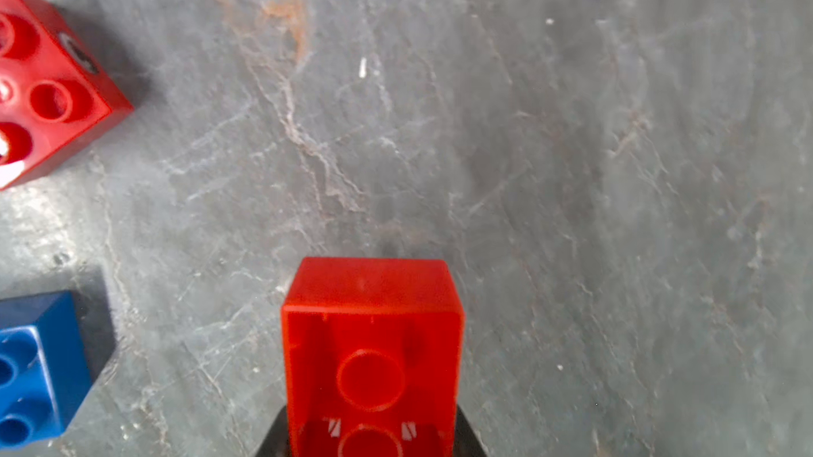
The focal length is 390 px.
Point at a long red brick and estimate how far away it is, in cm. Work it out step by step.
Pixel: (371, 390)
Edge pixels: (288, 399), (456, 399)
Size in pixels = 456 - 288 = 168 px
True size ≈ 2.9 cm
Distance from the camera = focal length × true size / size in pixels = 390 × 2.9 / 168 = 6.7 cm
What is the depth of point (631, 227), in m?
0.169
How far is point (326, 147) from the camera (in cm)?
12.7
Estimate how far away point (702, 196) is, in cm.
17.6
